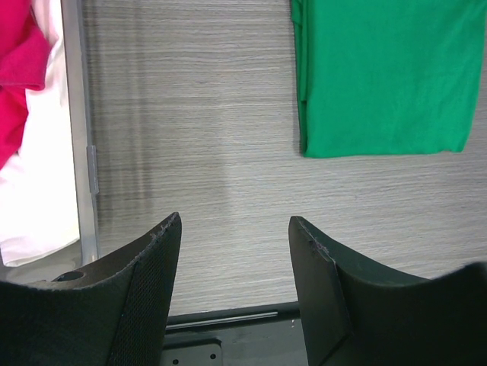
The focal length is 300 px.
> Please report the distance between the fingertips and the green cloth @ (x=389, y=69). (in centimeters)
28.8
